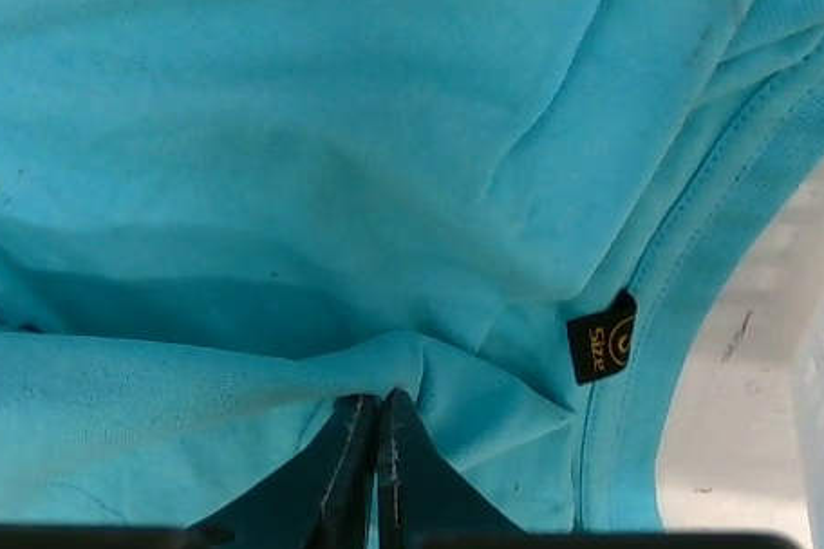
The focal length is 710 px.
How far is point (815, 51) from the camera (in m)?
0.125
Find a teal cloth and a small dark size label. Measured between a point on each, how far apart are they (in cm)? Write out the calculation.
Teal cloth: pixel (201, 161), depth ≈ 14.0 cm
Small dark size label: pixel (599, 336), depth ≈ 15.8 cm
Difference across the image ≈ 9.1 cm
Depth difference = 15.8 − 14.0 = 1.8 cm
Straight-line distance = √(difference across the image² + depth difference²) = √(9.1² + 1.8²) = 9.3 cm
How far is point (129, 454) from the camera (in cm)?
16.8
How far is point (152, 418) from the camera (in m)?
0.150
